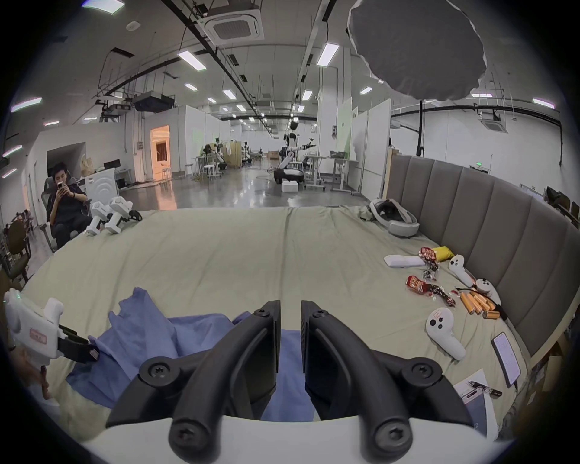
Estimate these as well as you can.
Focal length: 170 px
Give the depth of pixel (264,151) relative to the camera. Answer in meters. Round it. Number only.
6.2
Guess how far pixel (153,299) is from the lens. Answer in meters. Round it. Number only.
0.3
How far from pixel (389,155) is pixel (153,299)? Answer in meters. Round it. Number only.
1.2
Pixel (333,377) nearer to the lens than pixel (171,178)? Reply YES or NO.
YES
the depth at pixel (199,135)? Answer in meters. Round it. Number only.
5.8
